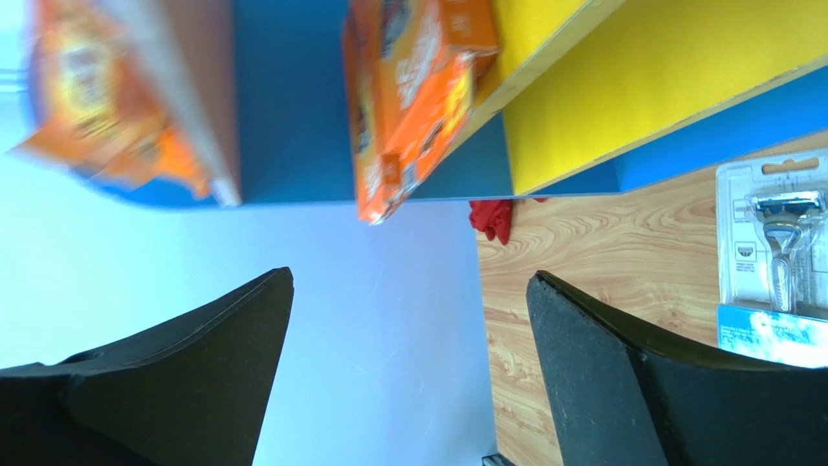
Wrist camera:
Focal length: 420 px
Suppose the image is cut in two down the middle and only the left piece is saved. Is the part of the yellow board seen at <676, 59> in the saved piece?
no
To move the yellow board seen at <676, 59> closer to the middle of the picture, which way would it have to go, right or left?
left
